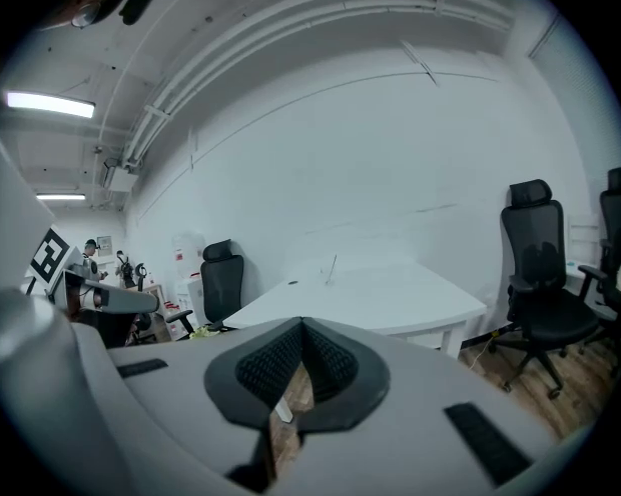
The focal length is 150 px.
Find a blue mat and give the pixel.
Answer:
I can't spot any blue mat.
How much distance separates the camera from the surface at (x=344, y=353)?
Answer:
About 64 mm
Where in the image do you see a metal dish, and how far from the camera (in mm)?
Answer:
The camera can't see the metal dish from here.
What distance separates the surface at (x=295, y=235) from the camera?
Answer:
About 1069 mm
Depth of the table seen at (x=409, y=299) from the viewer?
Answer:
About 462 mm
